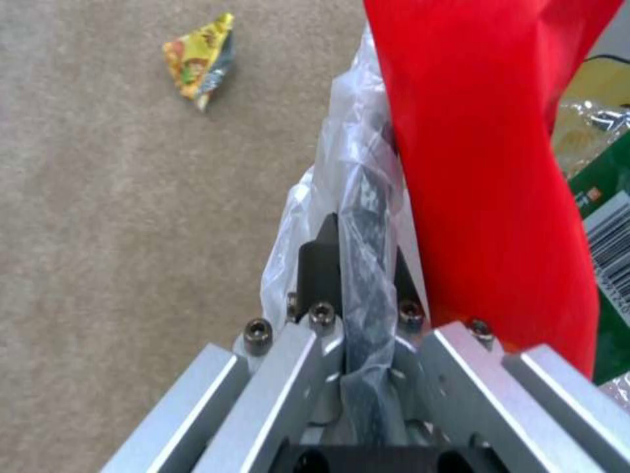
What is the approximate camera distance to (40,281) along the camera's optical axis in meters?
0.330

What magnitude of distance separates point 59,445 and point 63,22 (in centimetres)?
40.2

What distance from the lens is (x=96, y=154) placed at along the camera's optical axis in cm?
37.8

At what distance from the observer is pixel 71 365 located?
0.311m

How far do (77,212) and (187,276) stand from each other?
13.7cm

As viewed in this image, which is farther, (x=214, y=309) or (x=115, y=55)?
(x=115, y=55)

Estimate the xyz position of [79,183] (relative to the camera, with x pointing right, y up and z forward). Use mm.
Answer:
(-270, 48, 365)

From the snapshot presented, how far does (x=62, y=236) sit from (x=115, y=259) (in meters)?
0.062

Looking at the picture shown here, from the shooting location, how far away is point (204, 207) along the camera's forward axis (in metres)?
0.376

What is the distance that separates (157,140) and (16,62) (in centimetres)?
19.7

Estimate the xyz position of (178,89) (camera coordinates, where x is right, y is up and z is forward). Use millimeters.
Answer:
(-177, 149, 420)

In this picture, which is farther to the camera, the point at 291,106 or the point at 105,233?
the point at 291,106

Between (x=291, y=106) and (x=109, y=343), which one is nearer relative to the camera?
(x=109, y=343)

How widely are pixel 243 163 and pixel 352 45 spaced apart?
0.757 feet

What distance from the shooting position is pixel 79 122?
387 millimetres

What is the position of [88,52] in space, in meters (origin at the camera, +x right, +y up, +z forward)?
(-0.297, 0.186, 0.419)

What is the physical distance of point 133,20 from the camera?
44.5cm

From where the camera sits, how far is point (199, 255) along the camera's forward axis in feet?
1.177

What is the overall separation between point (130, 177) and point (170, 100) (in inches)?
3.69

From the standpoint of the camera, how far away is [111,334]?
32.4cm

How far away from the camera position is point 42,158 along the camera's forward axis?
0.368 m
